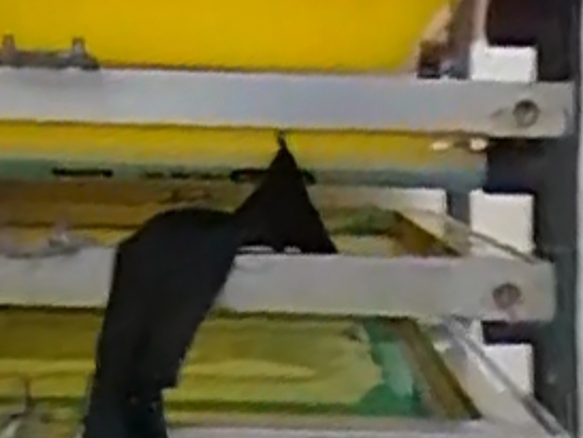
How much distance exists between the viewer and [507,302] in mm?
539

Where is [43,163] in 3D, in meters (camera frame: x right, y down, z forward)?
(-0.125, -0.028, 0.626)

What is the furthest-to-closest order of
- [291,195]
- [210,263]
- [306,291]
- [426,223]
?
1. [426,223]
2. [291,195]
3. [210,263]
4. [306,291]

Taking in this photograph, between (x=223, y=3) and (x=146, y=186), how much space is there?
0.300 meters

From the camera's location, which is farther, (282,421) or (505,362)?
(505,362)

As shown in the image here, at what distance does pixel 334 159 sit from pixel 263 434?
0.510 ft

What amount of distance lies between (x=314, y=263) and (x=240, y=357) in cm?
28.1

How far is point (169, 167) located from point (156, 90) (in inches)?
5.10

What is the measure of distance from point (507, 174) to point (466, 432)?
15.2 cm

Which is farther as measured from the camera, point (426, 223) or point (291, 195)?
point (426, 223)

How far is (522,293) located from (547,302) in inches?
0.58

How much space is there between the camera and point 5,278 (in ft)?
1.758

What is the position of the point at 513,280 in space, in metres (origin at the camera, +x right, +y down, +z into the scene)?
(0.097, 0.027, 0.537)

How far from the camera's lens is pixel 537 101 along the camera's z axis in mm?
544

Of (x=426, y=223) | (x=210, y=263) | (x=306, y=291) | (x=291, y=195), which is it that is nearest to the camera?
(x=306, y=291)

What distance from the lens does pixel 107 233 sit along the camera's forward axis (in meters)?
0.699

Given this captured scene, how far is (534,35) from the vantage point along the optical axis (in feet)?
2.100

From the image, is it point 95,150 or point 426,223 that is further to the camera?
point 426,223

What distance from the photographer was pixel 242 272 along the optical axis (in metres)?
0.528

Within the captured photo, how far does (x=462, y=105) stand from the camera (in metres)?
0.547

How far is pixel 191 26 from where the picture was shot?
37.82 inches

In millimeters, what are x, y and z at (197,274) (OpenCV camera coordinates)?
(-45, 26, 591)

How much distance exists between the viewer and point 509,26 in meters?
0.639
